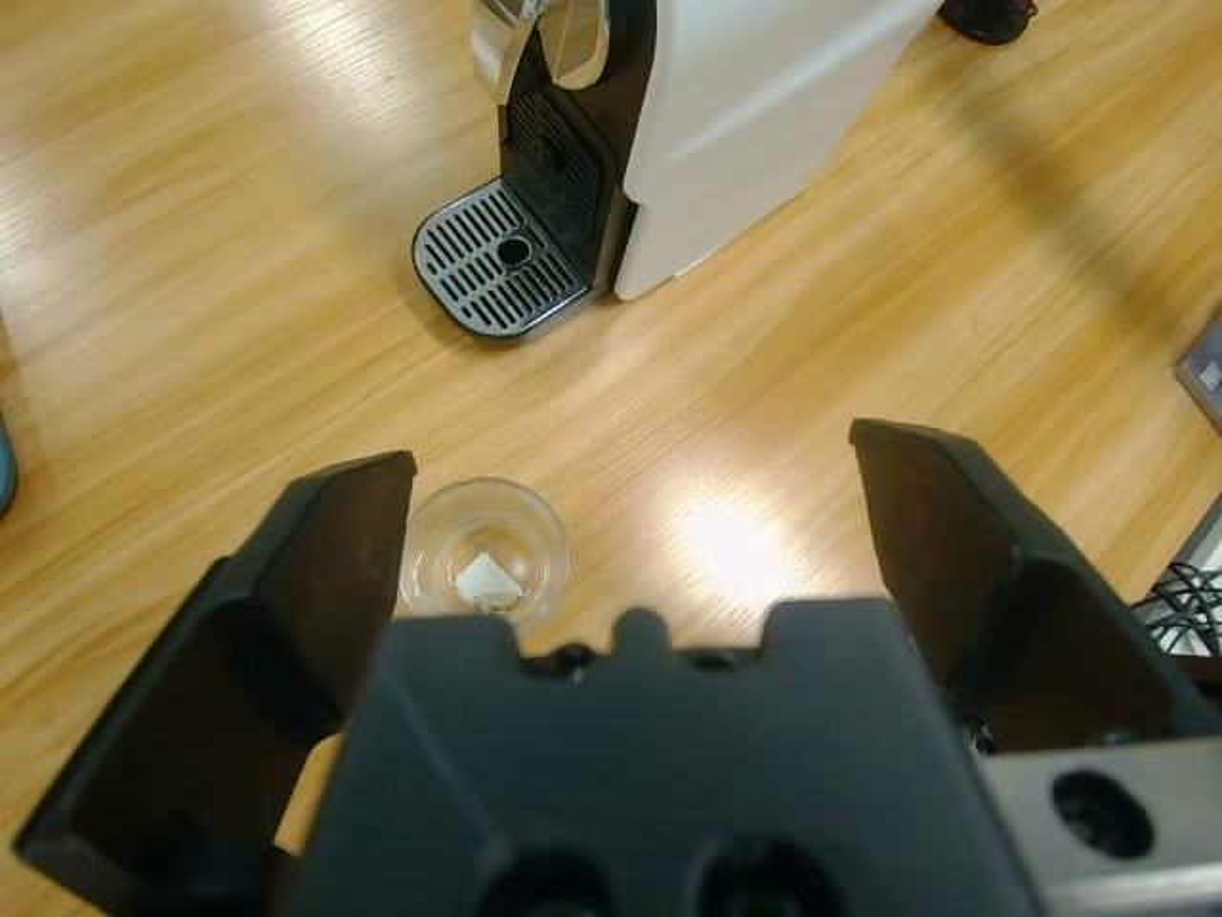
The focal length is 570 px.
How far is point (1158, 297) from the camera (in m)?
0.45
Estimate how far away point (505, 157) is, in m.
0.30
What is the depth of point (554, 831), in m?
0.04
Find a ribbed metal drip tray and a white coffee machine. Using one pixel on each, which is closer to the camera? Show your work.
Ribbed metal drip tray: pixel (489, 262), depth ≈ 31.6 cm
White coffee machine: pixel (663, 123), depth ≈ 21.1 cm
Compare the depths: 21.1 < 31.6
Closer: white coffee machine
